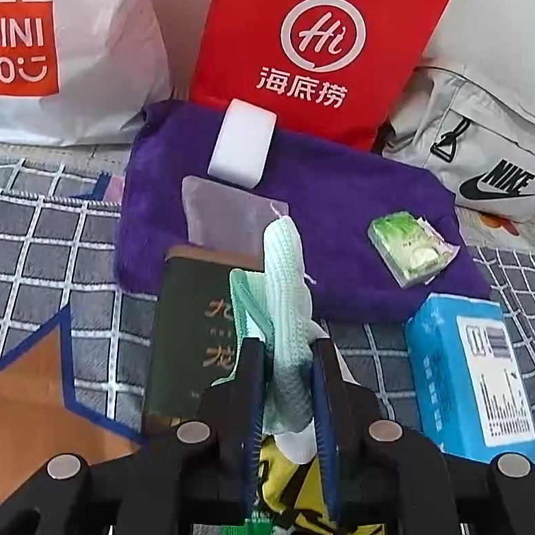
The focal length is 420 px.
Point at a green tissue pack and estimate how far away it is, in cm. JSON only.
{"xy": [409, 248], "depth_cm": 40.7}
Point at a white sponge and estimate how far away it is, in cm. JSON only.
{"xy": [243, 146], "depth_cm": 40.6}
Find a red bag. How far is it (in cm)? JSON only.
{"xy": [320, 29], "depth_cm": 37.7}
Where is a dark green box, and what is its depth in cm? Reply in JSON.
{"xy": [190, 337], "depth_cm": 24.0}
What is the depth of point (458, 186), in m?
0.53
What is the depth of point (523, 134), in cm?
50.0
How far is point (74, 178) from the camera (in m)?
0.36
